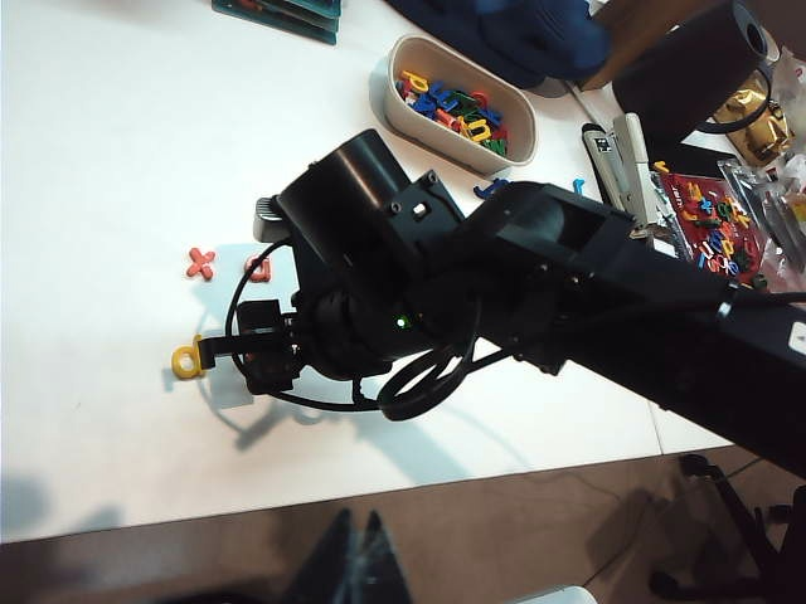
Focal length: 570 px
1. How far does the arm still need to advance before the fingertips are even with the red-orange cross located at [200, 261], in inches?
about 14.1 in
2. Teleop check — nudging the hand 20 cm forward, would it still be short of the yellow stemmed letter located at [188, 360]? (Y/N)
Y
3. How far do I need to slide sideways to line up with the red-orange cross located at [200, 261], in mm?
left 167 mm
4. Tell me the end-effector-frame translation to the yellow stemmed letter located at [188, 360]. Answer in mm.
left 166 mm, down 171 mm and forward 296 mm
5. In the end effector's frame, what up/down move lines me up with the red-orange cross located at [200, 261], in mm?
down 116 mm
